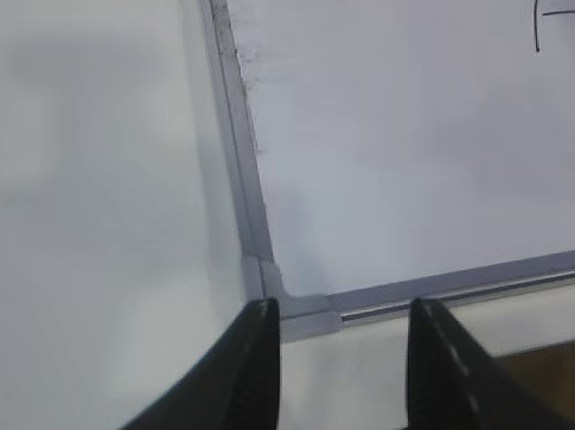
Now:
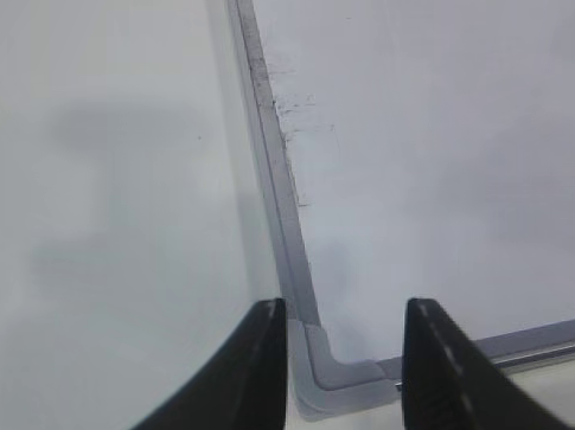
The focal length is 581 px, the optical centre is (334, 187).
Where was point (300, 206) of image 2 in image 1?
[258, 152]
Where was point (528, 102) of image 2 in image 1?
[478, 62]
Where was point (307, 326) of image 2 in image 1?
[262, 262]
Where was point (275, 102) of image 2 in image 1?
[237, 51]
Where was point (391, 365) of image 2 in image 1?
[339, 298]
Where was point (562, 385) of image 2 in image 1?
[490, 320]
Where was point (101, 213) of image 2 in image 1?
[63, 151]
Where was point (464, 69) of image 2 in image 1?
[421, 27]
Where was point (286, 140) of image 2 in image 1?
[247, 89]
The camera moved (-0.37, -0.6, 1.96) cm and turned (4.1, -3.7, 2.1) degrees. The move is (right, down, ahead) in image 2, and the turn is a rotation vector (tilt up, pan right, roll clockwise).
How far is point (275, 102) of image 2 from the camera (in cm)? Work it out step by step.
In image 1: (237, 51)
Lens distortion: small
With the camera's turn undone = (237, 51) rotated by (-4.1, 3.7, -2.1) degrees = (272, 98)
Parallax in y = 98 - 102 = -4 px, too small to triangulate
Depth ~ 37.8 cm
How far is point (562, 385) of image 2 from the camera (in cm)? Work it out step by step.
In image 1: (490, 320)
Lens distortion: small
With the camera's turn undone = (490, 320) rotated by (-4.1, 3.7, -2.1) degrees = (540, 361)
Parallax in y = 361 - 385 = -24 px
Pixels from centre = 361 - 187 = 174 px
Depth = (focal length * move down - pixels from centre * move ahead) / parallax = (581 * (-0.6) - 174 * 1.96) / (-24) = (-348.6 - 341.04) / (-24) = -689.64 / (-24) = 28.7 cm
